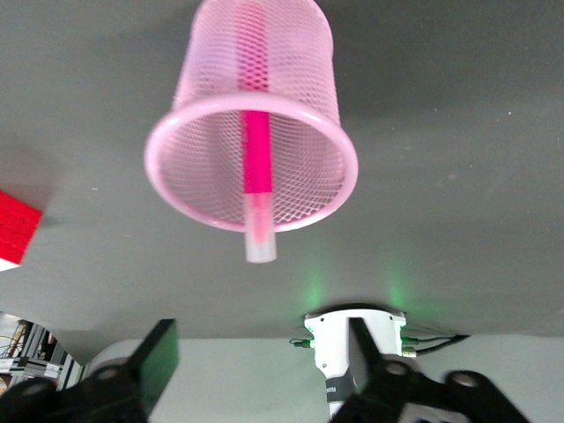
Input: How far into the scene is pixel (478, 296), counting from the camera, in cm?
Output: approx. 54.9 centimetres
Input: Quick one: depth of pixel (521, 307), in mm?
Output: approx. 600 millimetres
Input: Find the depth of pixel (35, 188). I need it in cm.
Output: approx. 31.4 centimetres
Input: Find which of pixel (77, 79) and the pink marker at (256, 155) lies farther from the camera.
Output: pixel (77, 79)
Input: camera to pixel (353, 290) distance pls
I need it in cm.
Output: approx. 53.2 centimetres
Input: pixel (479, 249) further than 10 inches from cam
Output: yes
